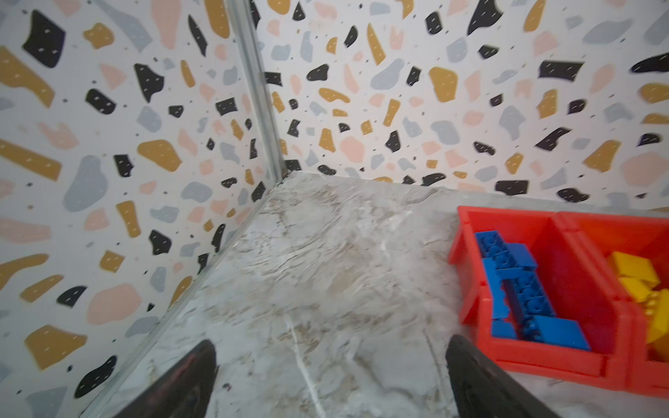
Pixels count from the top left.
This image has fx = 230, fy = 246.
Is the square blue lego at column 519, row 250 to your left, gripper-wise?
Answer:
no
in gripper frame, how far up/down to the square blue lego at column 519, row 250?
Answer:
down by 89 millimeters
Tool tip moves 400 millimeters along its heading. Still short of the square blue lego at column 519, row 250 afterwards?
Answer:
no
